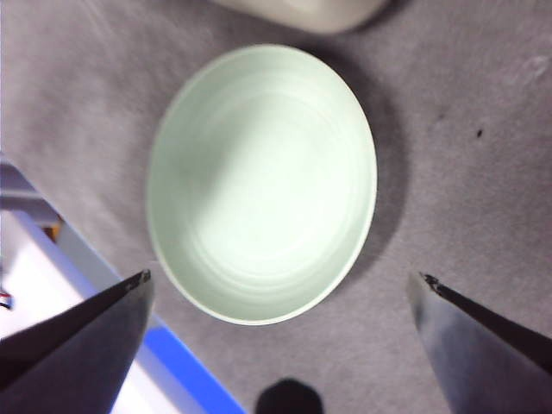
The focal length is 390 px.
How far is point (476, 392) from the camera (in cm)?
9.6
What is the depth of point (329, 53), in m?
0.28
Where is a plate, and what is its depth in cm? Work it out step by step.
Position in the image: (259, 181)
Endpoints: (239, 323), (284, 46)
Size in pixels = sqrt((284 - 239)**2 + (323 - 46)**2) = 281 px
Physical size ~ 19.5 cm
Distance = focal length * physical size / size in pixels = 390 * 19.5 / 281 = 27.1 cm
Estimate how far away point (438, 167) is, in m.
0.23
